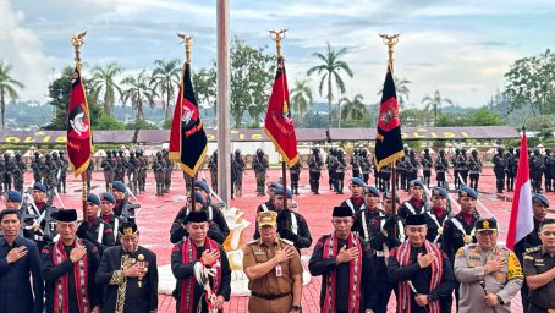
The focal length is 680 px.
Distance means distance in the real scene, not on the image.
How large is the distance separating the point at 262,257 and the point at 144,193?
2051 centimetres

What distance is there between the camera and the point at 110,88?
218 ft

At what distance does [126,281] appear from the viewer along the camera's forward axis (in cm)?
616

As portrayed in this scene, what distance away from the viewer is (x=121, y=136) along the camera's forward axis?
45.8 m

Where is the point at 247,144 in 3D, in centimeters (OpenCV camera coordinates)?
(-191, -73, 4279)

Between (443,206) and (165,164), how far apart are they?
1781 cm

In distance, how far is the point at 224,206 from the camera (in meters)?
10.3

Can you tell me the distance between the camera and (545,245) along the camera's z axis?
601cm

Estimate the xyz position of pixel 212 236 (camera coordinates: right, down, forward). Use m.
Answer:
(-0.77, 0.94, 7.93)

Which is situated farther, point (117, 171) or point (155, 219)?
point (117, 171)

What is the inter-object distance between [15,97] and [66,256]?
196 feet

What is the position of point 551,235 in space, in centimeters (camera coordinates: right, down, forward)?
(237, 68, 594)

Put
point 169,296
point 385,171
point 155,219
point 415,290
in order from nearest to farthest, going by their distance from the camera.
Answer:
point 415,290, point 169,296, point 155,219, point 385,171

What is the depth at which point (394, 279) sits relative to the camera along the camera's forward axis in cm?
626

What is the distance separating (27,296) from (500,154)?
21.7 m

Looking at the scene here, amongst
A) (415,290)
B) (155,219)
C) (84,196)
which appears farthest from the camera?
(155,219)

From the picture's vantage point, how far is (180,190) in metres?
27.4

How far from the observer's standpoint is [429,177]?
26.0 m

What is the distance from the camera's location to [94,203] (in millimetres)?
8472

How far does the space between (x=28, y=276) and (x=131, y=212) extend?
15.3 ft

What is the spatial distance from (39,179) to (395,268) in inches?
881

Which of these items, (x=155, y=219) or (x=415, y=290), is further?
(x=155, y=219)

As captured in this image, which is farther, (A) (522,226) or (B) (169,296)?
(B) (169,296)
